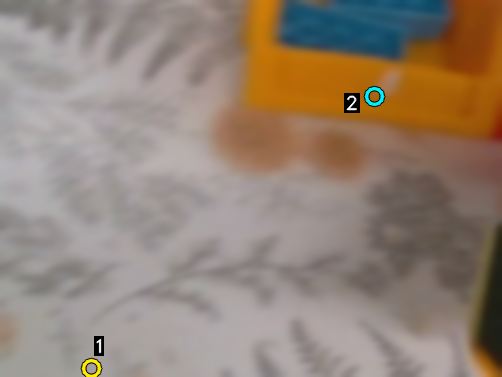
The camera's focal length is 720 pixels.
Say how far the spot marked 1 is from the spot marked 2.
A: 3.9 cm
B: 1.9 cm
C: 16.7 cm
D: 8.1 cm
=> C
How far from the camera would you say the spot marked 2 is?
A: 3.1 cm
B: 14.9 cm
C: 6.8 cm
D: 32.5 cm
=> D
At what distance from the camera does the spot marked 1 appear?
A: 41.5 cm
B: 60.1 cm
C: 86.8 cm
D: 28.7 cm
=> D
